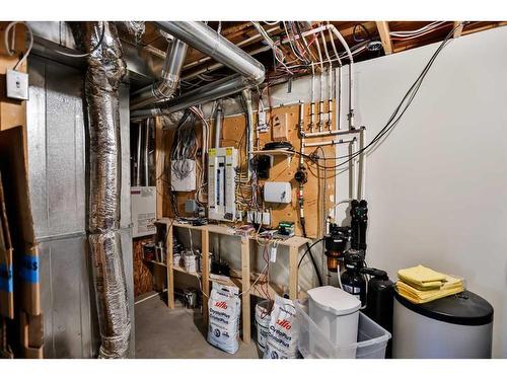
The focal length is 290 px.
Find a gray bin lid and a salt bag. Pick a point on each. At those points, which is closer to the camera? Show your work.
Gray bin lid: pixel (454, 309), depth ≈ 153.2 cm
Salt bag: pixel (224, 317), depth ≈ 226.8 cm
Depths: 153.2 < 226.8
Closer: gray bin lid
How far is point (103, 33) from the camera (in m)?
1.625
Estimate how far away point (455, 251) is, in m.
1.889
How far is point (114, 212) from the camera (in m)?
1.795
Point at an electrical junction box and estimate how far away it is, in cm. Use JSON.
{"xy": [222, 183], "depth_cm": 280.4}
